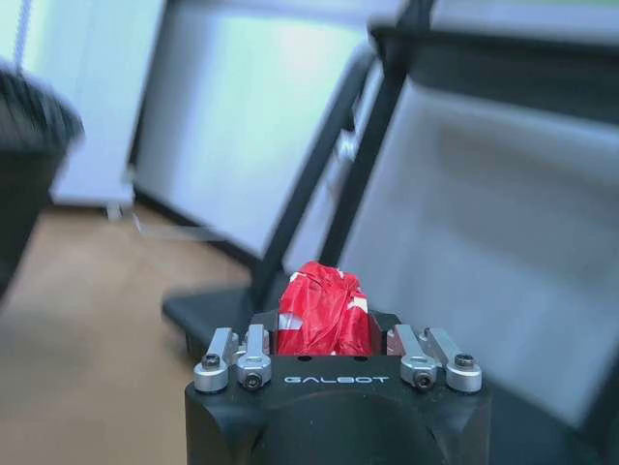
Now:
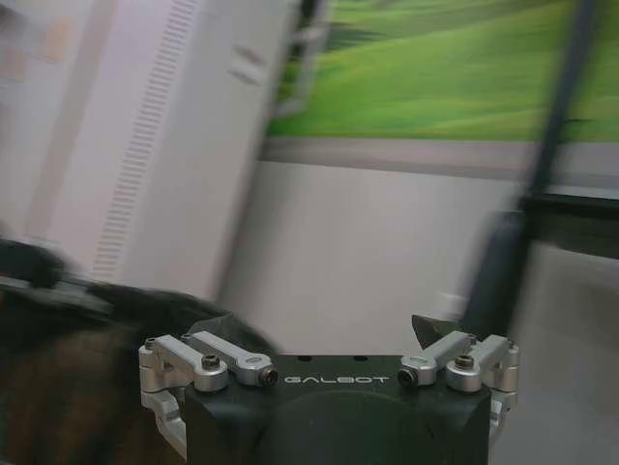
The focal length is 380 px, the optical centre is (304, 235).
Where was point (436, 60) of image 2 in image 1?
out of view
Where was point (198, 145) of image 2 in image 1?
out of view
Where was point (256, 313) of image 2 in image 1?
[177, 165]
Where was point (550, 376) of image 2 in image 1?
[401, 202]
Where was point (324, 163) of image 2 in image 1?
[241, 15]
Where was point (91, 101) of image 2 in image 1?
out of view
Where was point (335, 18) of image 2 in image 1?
out of view
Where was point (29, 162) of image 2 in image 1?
out of view
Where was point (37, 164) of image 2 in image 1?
out of view
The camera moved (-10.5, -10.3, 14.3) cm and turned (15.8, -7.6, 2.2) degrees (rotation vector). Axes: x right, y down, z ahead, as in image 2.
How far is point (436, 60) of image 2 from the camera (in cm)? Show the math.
Match in image 1: out of view, so can't triangulate
Depth ≈ 93.5 cm
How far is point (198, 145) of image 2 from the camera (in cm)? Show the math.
Match in image 1: out of view, so can't triangulate
Depth ≈ 88.0 cm
